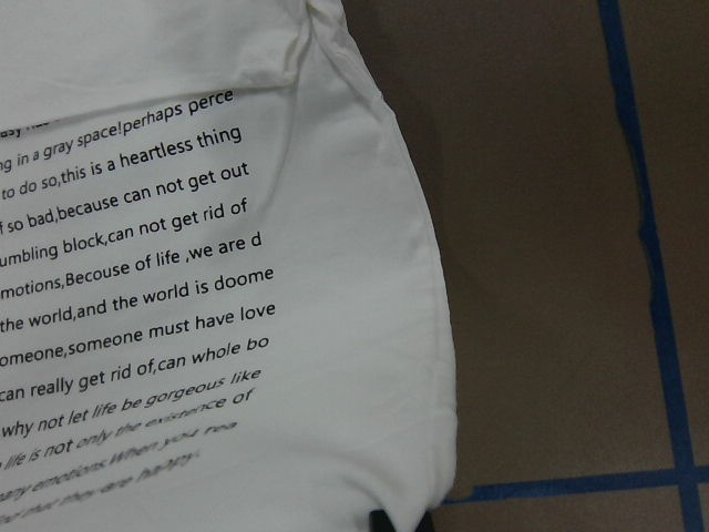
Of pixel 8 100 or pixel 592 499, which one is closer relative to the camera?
pixel 592 499

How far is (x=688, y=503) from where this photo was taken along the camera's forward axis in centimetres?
28.2

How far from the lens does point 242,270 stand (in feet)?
1.00

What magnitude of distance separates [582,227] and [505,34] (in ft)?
0.37

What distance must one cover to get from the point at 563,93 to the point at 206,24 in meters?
0.21

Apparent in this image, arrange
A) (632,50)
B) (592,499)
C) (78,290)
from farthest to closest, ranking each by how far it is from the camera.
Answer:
(78,290)
(592,499)
(632,50)

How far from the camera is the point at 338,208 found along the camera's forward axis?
29.9 cm

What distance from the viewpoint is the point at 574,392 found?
0.947 feet

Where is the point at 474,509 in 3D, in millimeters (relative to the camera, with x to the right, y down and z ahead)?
(71, 146, 306)

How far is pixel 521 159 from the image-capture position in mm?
283

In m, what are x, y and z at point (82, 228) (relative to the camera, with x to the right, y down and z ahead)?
(-0.167, -0.022, 0.313)

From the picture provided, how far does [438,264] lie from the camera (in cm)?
29.3

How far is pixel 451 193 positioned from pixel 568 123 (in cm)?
7.2

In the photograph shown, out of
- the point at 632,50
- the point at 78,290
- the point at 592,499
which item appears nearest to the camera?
the point at 632,50

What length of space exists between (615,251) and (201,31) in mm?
269

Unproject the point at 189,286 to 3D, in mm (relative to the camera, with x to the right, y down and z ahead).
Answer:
(-99, 13, 307)

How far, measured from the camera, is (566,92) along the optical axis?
0.28 metres

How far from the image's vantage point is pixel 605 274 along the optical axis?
0.916 ft

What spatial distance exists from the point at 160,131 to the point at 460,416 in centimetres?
24.7

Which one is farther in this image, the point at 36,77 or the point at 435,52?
the point at 36,77

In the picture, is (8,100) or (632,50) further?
(8,100)

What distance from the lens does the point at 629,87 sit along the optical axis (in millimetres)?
269

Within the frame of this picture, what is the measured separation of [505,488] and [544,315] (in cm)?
10.5
